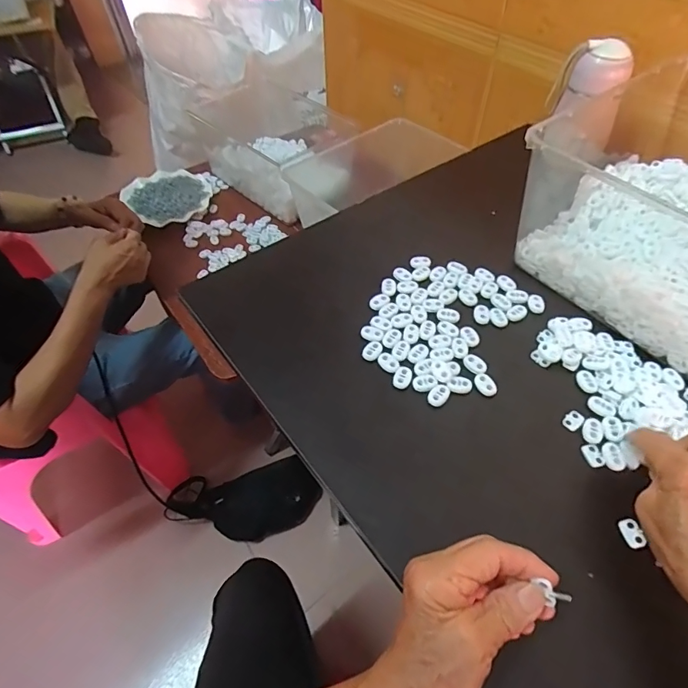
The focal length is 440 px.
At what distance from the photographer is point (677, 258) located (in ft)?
1.395

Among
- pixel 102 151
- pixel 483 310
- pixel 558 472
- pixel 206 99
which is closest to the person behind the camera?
pixel 558 472

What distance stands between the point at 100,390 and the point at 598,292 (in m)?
0.781

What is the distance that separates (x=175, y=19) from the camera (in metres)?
1.195

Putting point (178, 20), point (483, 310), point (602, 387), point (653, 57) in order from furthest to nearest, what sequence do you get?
1. point (178, 20)
2. point (653, 57)
3. point (483, 310)
4. point (602, 387)

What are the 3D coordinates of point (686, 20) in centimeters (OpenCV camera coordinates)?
(38.5, -36.4, 49.6)

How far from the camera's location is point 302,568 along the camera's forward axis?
1.003 metres

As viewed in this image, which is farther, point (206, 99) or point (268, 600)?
point (206, 99)

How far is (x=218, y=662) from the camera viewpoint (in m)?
0.518

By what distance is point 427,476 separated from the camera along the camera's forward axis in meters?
0.350

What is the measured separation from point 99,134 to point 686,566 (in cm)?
269.6

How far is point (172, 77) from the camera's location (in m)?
1.073

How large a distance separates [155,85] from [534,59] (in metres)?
0.949

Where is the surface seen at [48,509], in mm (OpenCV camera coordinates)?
(-774, 434, 1155)

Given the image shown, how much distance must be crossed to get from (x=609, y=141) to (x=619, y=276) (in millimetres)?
271

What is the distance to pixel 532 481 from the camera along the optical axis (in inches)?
13.76

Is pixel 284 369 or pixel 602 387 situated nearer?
pixel 602 387

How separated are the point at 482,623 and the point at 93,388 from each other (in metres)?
0.747

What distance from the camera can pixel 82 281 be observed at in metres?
0.682

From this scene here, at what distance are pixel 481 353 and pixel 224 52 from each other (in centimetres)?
135.6

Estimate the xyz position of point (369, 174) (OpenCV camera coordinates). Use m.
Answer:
(0.053, -0.346, 0.901)

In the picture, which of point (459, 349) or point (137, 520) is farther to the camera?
point (137, 520)

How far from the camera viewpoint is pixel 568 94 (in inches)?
21.58
